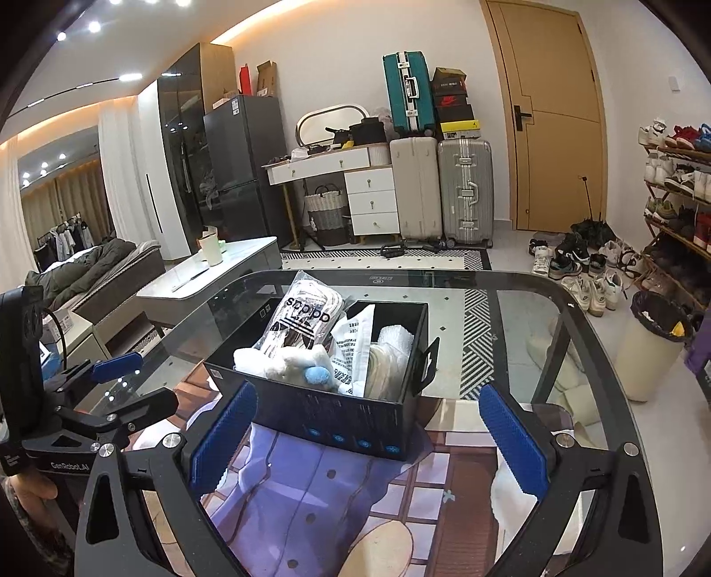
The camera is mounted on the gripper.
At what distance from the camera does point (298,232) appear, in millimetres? It's about 2268 millimetres away.
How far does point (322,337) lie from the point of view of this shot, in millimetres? About 226 millimetres.
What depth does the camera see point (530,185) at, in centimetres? About 173.4 centimetres.
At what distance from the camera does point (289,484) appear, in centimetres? Somewhere near 17.5 centimetres.
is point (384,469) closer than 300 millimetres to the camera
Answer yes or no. yes
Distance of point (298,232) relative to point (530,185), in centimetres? About 200.4 centimetres.
